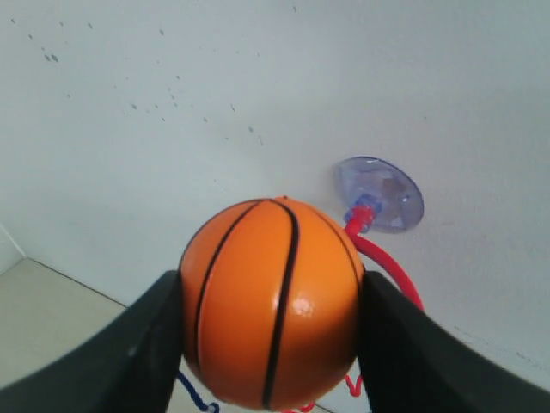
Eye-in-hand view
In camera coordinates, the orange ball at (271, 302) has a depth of 0.096 meters.
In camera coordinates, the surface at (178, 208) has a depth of 0.295 meters.
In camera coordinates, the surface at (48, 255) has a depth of 0.630 meters.
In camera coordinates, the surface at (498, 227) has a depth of 0.155 meters.
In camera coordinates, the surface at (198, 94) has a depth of 0.208 meters.
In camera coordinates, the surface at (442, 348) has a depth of 0.081 meters.
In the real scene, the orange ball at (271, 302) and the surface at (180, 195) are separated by 0.197 meters, point to point.
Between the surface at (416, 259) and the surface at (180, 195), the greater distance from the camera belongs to the surface at (180, 195).
